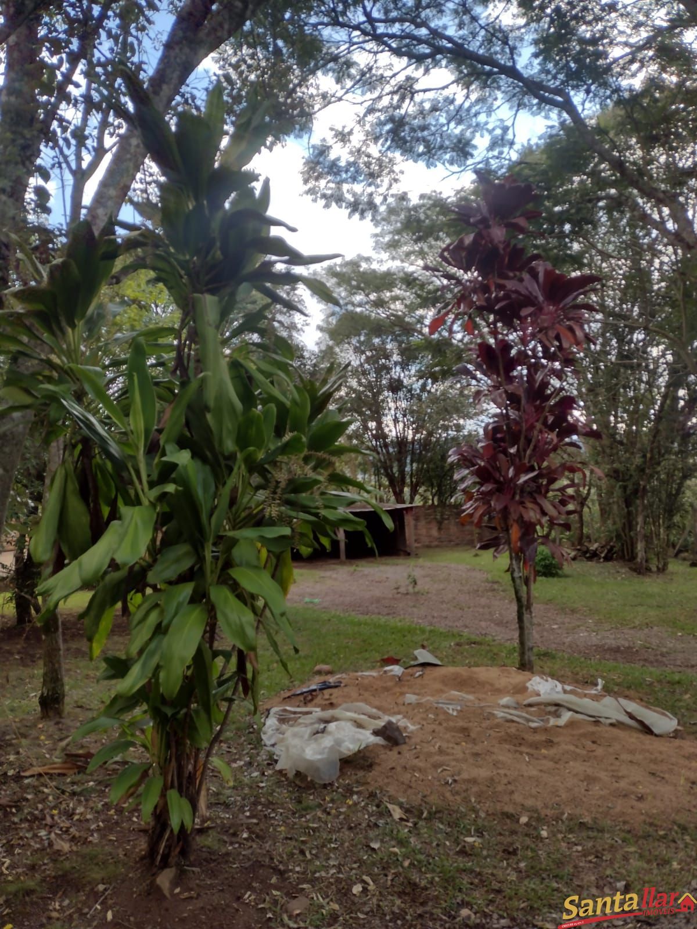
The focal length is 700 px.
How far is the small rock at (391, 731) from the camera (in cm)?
330.7
